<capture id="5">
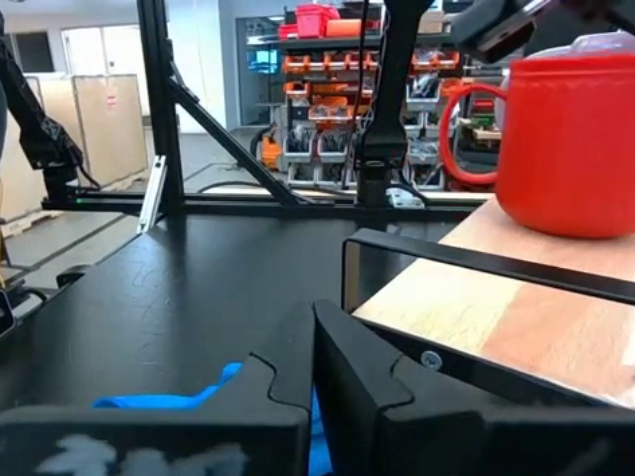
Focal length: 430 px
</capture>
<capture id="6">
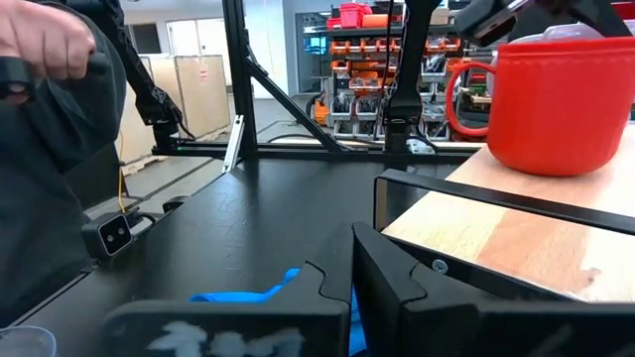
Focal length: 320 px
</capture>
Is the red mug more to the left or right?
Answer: Right.
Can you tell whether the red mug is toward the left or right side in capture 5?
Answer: Right.
